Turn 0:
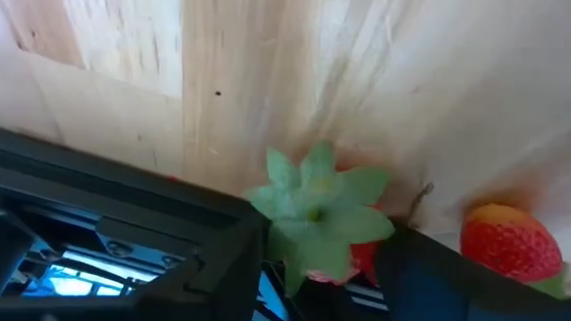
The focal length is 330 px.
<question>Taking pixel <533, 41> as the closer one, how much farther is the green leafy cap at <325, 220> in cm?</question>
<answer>about 3.2 centimeters</answer>
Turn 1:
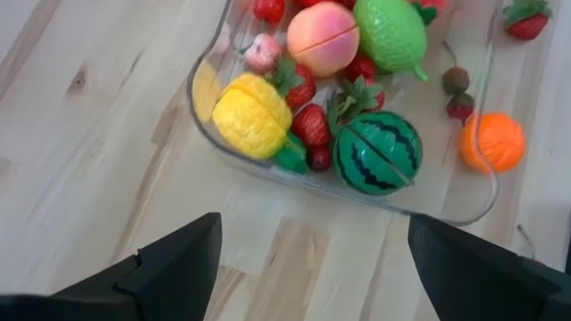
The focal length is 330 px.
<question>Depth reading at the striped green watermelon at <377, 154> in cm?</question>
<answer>about 22.1 centimeters</answer>
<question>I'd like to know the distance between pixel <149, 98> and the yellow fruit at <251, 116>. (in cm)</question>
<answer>about 8.6 centimeters</answer>
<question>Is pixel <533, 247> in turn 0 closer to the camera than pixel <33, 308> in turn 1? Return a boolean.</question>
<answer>false</answer>
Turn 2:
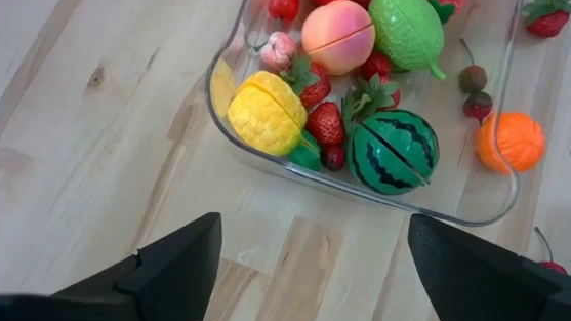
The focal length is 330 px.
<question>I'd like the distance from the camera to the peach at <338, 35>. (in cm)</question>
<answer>about 23.2 centimeters</answer>
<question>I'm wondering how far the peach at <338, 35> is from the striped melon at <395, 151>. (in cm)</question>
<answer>about 8.9 centimeters</answer>
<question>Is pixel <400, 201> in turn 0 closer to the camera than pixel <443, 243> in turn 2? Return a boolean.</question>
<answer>false</answer>
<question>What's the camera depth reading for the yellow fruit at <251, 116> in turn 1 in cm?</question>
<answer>about 21.4 centimeters</answer>
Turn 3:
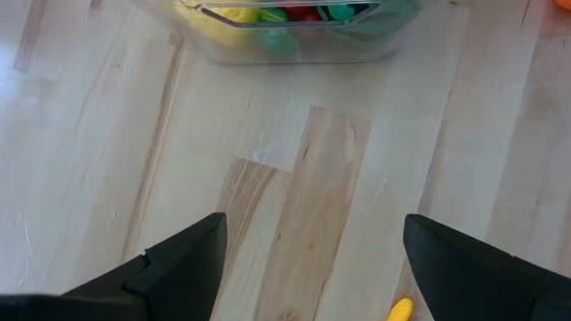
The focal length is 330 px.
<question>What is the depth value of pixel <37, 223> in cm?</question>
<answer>about 23.7 centimeters</answer>
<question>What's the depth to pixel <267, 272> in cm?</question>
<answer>about 22.4 centimeters</answer>
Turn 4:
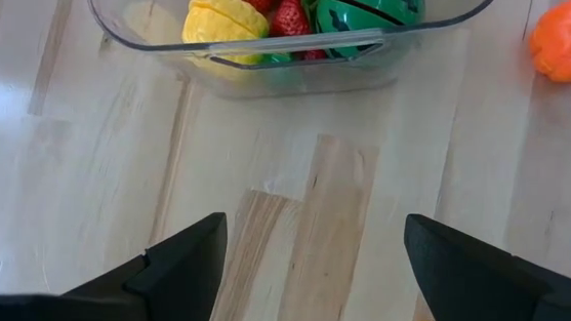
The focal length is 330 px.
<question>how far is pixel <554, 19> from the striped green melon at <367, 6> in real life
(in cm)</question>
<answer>about 12.2 centimeters</answer>
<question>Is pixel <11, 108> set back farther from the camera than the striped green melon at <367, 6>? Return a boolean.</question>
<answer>true</answer>
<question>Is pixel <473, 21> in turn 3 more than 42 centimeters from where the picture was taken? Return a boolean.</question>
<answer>false</answer>
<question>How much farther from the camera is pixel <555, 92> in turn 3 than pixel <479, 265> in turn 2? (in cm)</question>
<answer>14.5 centimeters</answer>
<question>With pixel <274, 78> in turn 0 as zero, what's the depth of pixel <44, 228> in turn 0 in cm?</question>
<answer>about 6.3 centimeters</answer>
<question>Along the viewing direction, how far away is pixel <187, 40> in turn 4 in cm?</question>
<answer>about 20.2 centimeters</answer>
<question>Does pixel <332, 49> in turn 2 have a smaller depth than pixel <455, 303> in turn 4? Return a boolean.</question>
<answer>false</answer>
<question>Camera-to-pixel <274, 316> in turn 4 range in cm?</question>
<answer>about 22.3 centimeters</answer>
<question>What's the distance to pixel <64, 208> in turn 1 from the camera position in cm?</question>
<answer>about 22.2 centimeters</answer>
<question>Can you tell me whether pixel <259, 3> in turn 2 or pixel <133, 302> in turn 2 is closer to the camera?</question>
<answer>pixel <133, 302> in turn 2</answer>
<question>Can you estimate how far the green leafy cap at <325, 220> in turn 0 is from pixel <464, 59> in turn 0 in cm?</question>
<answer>about 5.2 centimeters</answer>
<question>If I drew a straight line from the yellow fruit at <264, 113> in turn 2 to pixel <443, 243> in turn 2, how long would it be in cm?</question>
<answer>about 14.8 centimeters</answer>
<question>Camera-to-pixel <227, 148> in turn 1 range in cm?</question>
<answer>about 25.3 centimeters</answer>
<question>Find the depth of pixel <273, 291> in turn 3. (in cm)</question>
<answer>about 22.3 centimeters</answer>
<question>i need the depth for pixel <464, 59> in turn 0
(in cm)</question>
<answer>about 6.6 centimeters</answer>
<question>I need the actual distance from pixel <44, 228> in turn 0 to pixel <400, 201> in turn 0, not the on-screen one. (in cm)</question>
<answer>about 14.7 centimeters</answer>
